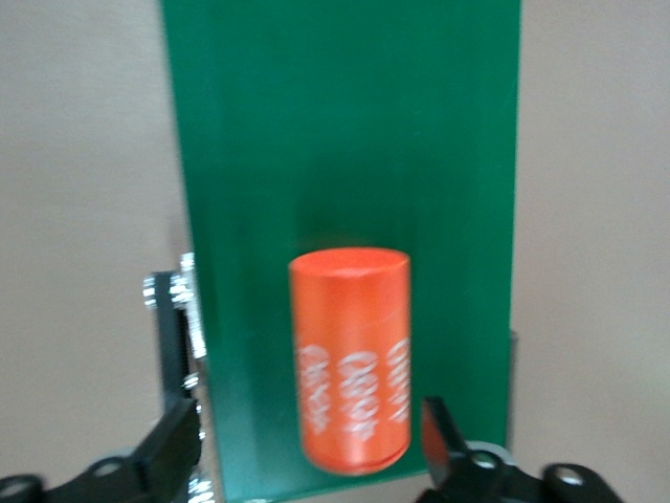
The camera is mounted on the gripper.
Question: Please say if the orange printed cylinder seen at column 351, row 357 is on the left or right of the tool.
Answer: Right

